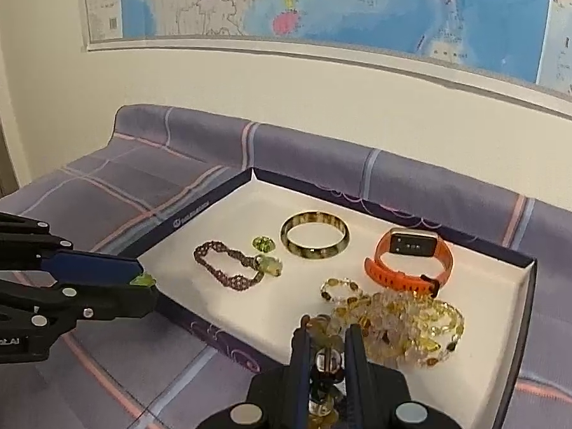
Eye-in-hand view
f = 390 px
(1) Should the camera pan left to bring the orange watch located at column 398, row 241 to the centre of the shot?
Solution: No
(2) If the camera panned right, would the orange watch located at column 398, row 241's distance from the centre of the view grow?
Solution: No
